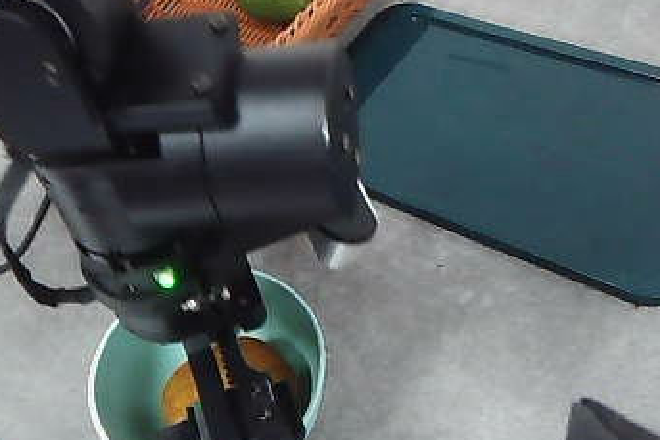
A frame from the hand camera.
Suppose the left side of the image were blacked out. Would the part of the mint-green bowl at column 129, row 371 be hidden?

yes

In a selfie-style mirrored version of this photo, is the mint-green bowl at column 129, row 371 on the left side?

no

